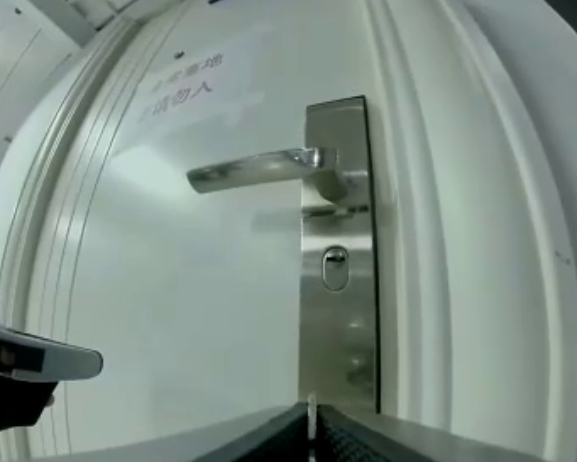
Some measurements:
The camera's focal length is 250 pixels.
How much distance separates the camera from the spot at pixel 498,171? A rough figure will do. Approximately 0.16 m
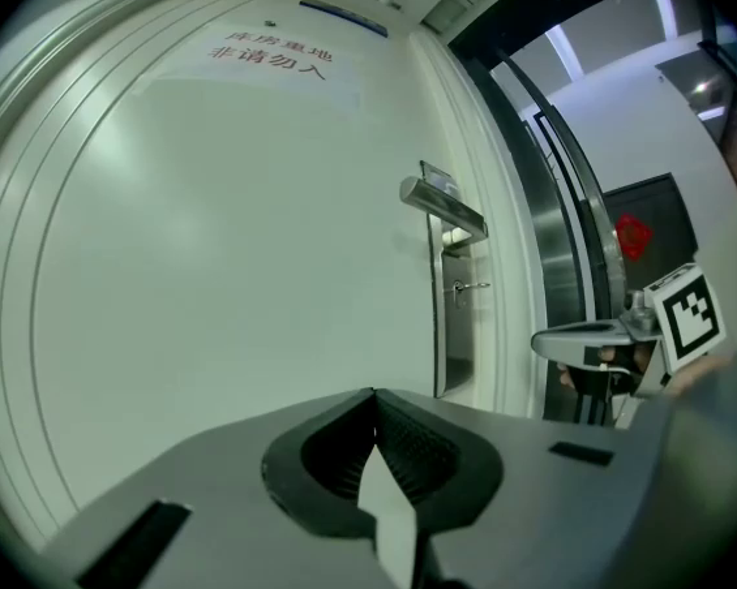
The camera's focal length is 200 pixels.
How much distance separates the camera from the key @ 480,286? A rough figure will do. Approximately 0.27 m
